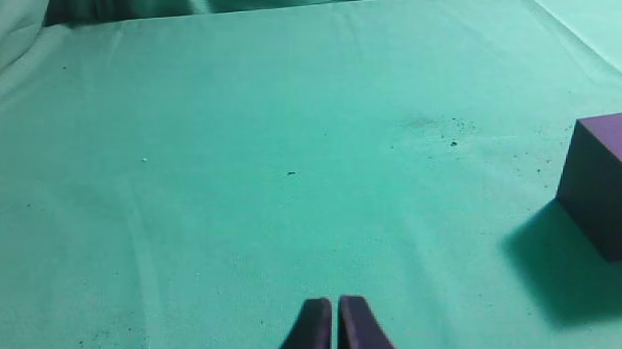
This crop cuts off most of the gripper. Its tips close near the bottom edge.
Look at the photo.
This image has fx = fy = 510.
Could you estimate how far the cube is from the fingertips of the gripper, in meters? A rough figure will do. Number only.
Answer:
0.24
